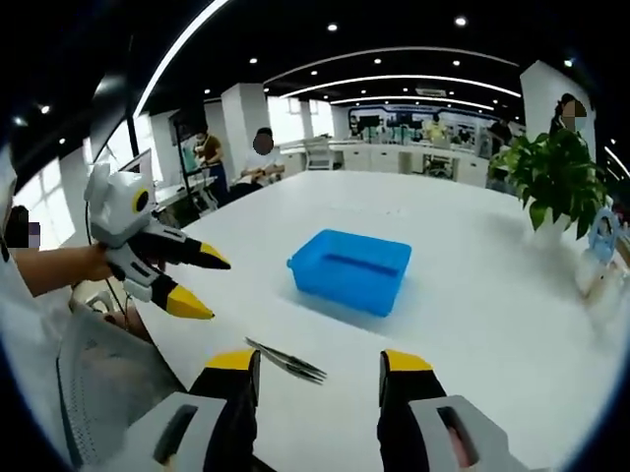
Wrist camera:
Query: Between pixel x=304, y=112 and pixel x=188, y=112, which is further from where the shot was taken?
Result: Looks like pixel x=304, y=112.
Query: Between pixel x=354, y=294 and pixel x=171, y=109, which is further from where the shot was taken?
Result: Looks like pixel x=171, y=109.
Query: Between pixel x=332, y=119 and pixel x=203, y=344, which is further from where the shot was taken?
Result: Looks like pixel x=332, y=119.
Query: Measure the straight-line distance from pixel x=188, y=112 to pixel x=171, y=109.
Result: Around 313 cm.
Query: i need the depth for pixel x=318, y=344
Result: About 24 cm.
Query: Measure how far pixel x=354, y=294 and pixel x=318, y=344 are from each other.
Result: Estimated: 8 cm.
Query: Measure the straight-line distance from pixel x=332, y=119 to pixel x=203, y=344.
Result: About 652 cm, straight-line.
